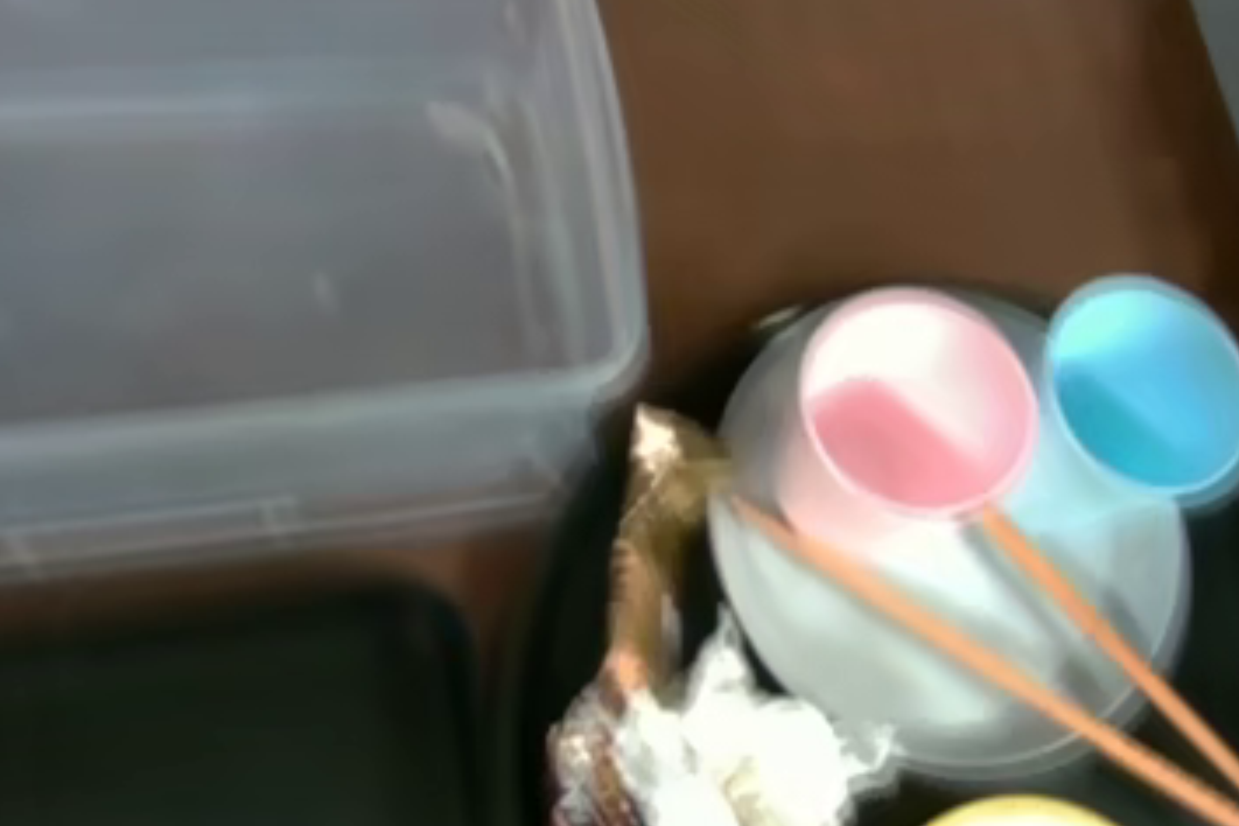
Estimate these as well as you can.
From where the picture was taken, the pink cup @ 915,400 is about 39.7 cm away.
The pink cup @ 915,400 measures 7.9 cm across.
